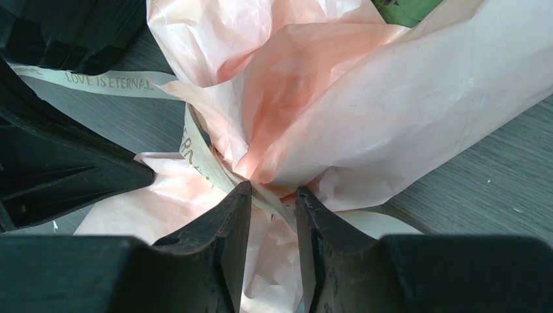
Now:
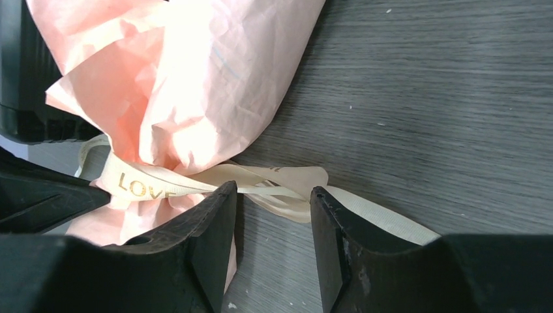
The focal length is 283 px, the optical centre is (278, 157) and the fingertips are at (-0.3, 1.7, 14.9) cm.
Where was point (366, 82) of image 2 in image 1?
[519, 165]
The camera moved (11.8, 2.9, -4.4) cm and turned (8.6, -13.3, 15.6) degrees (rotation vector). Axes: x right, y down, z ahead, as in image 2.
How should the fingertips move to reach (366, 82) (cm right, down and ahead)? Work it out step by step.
Match in image 1: (519, 165)
Lens distortion: small
Without the rotation = (519, 165) rotated by (-8.6, 13.3, -15.6) degrees = (659, 121)
Shift in x = 659 − 366 = 293 px
Pixels from centre = 659 − 278 = 381 px
Depth = (focal length × move right − pixels from centre × move ahead) ÷ shift = (283 × 11.8 − 381 × (-4.4)) ÷ 293 = (3339.4 − (-1676.4)) ÷ 293 = 5015.8 ÷ 293 = 17.1 cm
Right of the camera = (x − centre x) × depth ÷ focal length = (366 − 278) × 17.1 ÷ 283 = 5.3 cm
Down from the camera = (y − centre y) × depth ÷ focal length = (82 − 157) × 17.1 ÷ 283 = -4.5 cm
From the fingertips = (right, down, depth) − fingertips = (5.3, -4.5, 17.1) − (-0.3, 1.7, 14.9) = (5.6, -6.2, 2.2) cm
Between the fingers? no
